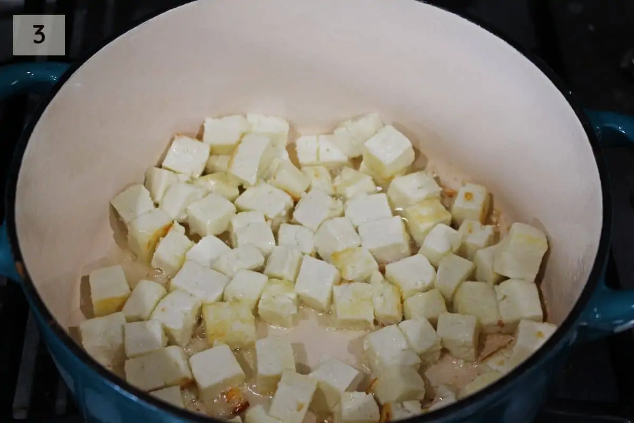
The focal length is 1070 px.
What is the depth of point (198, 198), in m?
0.419
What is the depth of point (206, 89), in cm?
42.0
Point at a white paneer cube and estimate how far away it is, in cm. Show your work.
Location: (158, 369)
Edge pixels: (126, 374), (188, 365)
Span in the image = sqrt((188 - 126)^2 + (374 - 365)^2) = 63 px
Actual span ≈ 2.2 cm
Distance = focal length * actual span / span in the image = 1070 * 2.2 / 63 = 37.4 cm
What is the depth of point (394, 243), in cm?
40.7
